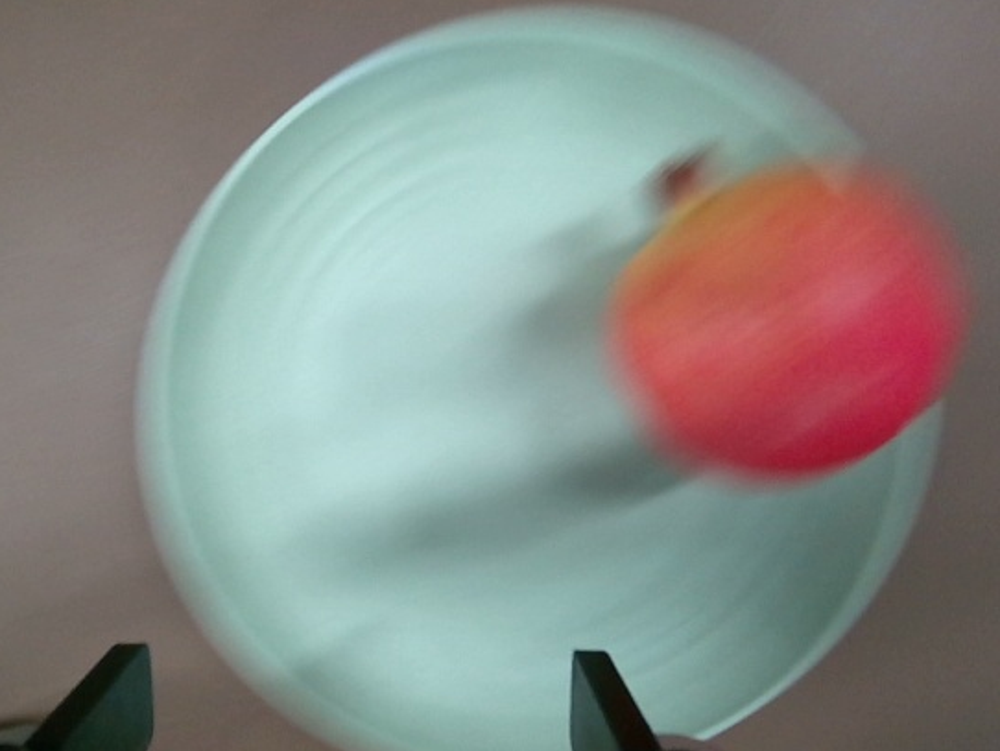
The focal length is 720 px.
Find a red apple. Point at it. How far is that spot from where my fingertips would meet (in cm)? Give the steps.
Where the fingertips would meet: at (367, 663), depth ≈ 16.4 cm
Red apple: at (790, 318), depth ≈ 15.3 cm
Forward = object depth - fingertip depth = 15.3 - 16.4 = -1.1 cm
Right of the fingertips ≈ 9.2 cm
Down from the fingertips ≈ -7.8 cm
Total distance = √(forward² + right² + down²) = √((-1.1)² + 9.2² + (-7.8)²) = 12.1 cm
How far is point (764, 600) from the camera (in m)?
0.226
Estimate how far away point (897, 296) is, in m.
0.151
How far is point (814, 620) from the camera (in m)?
0.218
